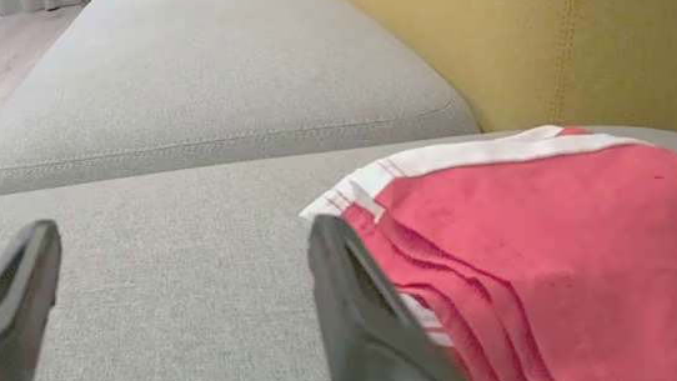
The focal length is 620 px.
> How far from the camera would you say the point at 26,3 is, in inches? A rough figure will do. Answer in JSON.
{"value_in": 130}
> How far from the camera would you say the point at 367,274 is, in inches? A rough figure will do. Answer in JSON.
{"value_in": 4}
> How far from the camera would you say the point at 23,166 is, in inches? A rough figure will do. Answer in JSON.
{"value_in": 22}
> How far from the camera would you say the point at 199,364 is, in inches? A rough figure will do. Answer in JSON.
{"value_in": 10}
> How far from the camera would you say the point at 39,121 is, in inches? A rough figure will do. Answer in JSON.
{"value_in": 24}
> How far from the camera would you say the point at 357,336 is, in inches? A rough figure will do. Answer in JSON.
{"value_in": 3}
